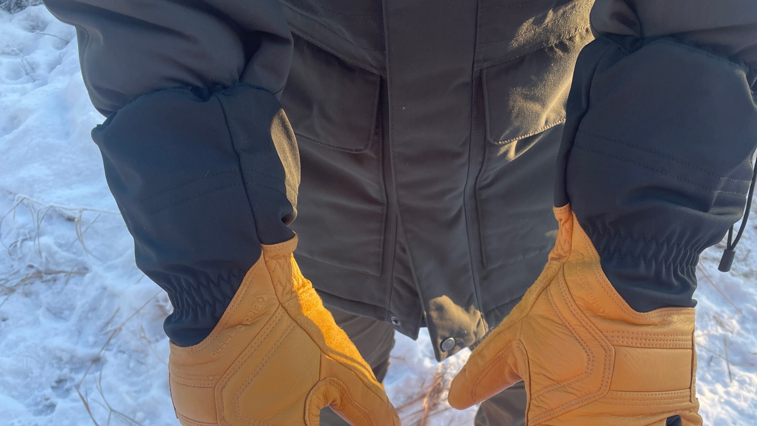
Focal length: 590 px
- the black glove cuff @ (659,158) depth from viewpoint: 34.5cm
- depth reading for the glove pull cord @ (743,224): 45.1cm
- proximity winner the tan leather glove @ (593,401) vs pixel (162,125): Pixel (162,125)
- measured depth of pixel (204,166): 35.1cm
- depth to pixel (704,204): 35.6cm
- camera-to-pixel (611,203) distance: 35.8cm
